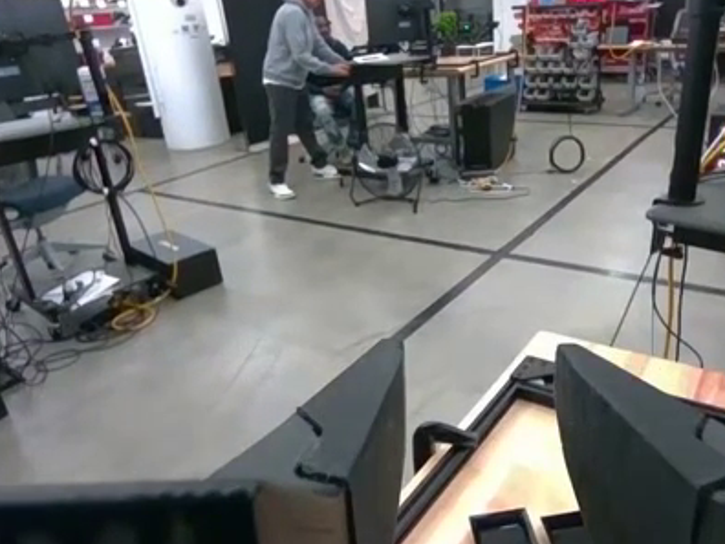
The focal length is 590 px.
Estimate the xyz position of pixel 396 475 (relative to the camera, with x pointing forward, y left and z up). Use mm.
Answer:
(95, -6, -32)

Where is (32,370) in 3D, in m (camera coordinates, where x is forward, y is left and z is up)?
(2.738, 1.415, -0.426)

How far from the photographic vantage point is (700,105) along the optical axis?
941 millimetres

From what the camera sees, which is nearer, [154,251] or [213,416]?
[213,416]

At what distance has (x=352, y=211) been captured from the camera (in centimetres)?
413.6

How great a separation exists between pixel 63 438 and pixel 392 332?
4.292 feet

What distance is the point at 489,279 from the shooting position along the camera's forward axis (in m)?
2.975

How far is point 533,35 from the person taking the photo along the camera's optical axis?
17.656 feet

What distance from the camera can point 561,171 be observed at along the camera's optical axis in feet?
14.557

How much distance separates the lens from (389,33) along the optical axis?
4.422 metres

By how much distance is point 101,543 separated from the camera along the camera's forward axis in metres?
0.038

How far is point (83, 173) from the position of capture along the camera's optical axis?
3.017m

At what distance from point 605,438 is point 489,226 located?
3620 millimetres

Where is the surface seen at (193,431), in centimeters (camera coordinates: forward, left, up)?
(220.5, 59.5, -56.8)

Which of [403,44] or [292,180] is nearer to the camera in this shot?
[403,44]

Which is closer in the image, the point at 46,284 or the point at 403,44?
the point at 46,284

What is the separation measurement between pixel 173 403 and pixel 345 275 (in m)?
1.167

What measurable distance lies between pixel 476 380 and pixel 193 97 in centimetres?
455.2

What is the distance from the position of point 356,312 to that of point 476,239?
3.281 ft

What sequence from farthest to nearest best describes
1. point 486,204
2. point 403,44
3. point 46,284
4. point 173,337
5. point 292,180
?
point 292,180, point 403,44, point 486,204, point 46,284, point 173,337

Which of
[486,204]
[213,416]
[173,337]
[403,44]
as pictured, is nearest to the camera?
[213,416]

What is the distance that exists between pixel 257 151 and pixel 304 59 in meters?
1.844

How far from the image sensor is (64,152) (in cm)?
285.8
